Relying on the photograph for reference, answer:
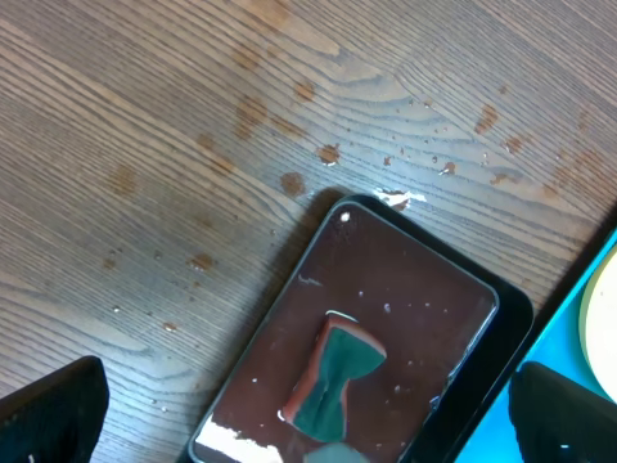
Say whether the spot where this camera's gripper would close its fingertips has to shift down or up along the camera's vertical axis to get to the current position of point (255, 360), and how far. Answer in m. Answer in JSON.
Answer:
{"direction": "down", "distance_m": 0.072}

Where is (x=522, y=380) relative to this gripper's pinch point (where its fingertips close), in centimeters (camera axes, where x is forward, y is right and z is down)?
(-0.4, 4.8, -0.1)

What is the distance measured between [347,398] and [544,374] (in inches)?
11.56

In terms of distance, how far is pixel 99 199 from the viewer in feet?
1.049

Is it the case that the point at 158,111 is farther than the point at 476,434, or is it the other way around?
the point at 476,434

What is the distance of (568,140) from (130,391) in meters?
0.423

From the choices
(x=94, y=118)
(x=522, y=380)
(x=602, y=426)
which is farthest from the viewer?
(x=94, y=118)

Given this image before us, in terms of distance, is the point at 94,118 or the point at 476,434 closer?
the point at 94,118

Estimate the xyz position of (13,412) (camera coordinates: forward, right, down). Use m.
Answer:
(0.067, -0.048, 0.029)

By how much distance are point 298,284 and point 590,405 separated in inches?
10.82

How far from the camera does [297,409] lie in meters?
0.351

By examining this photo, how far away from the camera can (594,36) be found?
13.57 inches

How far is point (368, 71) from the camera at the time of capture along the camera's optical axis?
12.99 inches

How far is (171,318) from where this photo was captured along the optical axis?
33.6 cm

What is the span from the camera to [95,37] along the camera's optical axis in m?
0.307

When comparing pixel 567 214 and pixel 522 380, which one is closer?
pixel 522 380

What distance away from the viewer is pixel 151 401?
0.342 meters

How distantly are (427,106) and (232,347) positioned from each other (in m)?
0.254

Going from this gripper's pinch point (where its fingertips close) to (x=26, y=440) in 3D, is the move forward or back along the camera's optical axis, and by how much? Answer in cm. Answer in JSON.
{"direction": "back", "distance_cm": 2.6}

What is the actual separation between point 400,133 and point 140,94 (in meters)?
0.204

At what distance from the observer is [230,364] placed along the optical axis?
34.6 centimetres

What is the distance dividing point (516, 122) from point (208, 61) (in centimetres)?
25.4

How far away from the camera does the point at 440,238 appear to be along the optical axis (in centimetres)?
35.2

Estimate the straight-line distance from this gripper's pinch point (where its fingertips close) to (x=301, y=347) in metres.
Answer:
0.259

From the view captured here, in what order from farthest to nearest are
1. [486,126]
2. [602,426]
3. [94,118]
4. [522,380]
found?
[486,126] → [94,118] → [522,380] → [602,426]

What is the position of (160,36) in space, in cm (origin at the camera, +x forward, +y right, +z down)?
(31.1, -11.1, -14.5)

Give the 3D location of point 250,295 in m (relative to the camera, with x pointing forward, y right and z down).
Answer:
(0.341, -0.047, 0.052)
